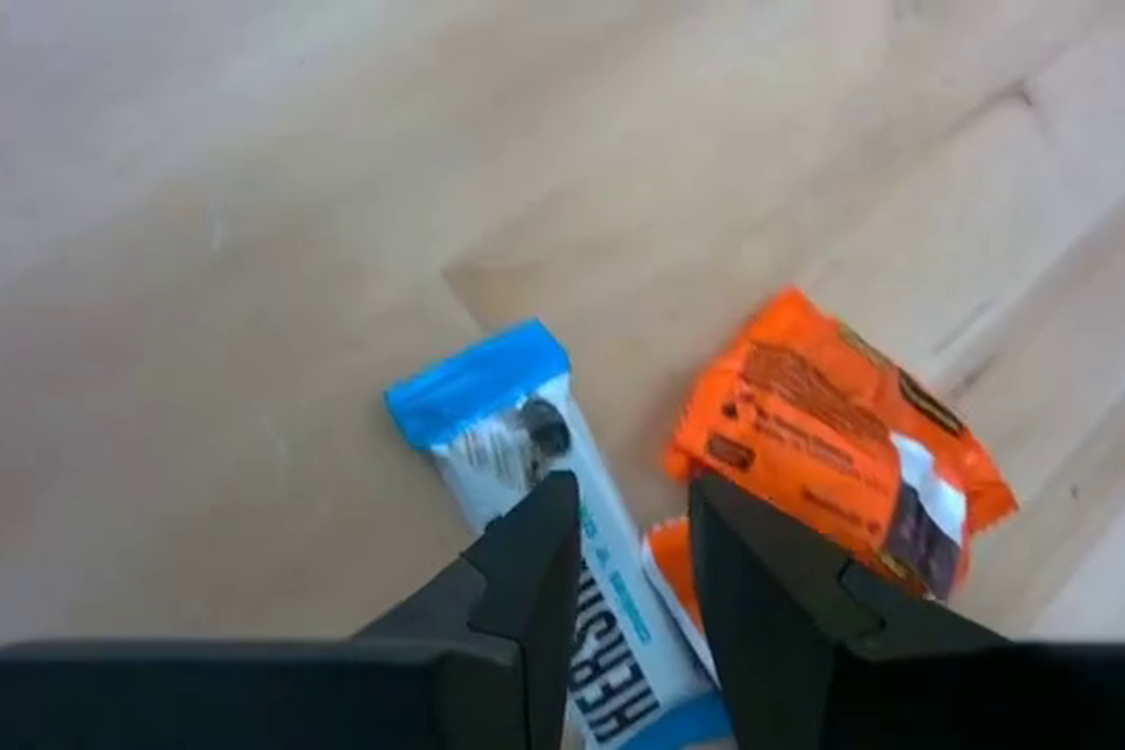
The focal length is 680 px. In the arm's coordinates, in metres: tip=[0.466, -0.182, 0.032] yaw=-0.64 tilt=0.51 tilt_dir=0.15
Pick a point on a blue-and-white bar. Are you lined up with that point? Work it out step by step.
Blue-and-white bar: at (609, 559)
Where the gripper would land: (588, 482)
Gap right in the picture ≈ 0.004 m
Gap up in the picture ≈ -0.016 m
Picture right, in the arm's axes = (cos(yaw), sin(yaw)) = (cos(-0.64), sin(-0.64)) = (0.802, -0.597)
Picture up, in the arm's axes = (-sin(yaw), cos(yaw)) = (0.597, 0.802)
Move = gap right × picture right + gap up × picture up = 0.004 × (0.802, -0.597) + (-0.016) × (0.597, 0.802) = (-0.006, -0.015) m
Goal = tip + move = (0.466, -0.182) + (-0.006, -0.015) = (0.460, -0.197) m
Distance to move = √((-0.006)² + (-0.015)²) = 0.016 m
Lined up (within 0.02 m)? 0.016 < 0.02, so yes
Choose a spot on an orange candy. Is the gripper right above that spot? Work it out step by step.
Orange candy: at (836, 438)
Where the gripper would land: (588, 482)
Gap right in the picture ≈ 0.050 m
Gap up in the picture ≈ 0.008 m
Picture right, in the arm's axes = (cos(yaw), sin(yaw)) = (cos(-0.64), sin(-0.64)) = (0.802, -0.597)
Picture up, in the arm's axes = (-sin(yaw), cos(yaw)) = (0.597, 0.802)
Move = gap right × picture right + gap up × picture up = 0.050 × (0.802, -0.597) + 0.008 × (0.597, 0.802) = (0.045, -0.023) m
Goal = tip + move = (0.466, -0.182) + (0.045, -0.023) = (0.511, -0.205) m
Distance to move = √(0.045² + (-0.023)²) = 0.051 m
Lined up (within 0.02 m)? 0.051 ≥ 0.02, so no
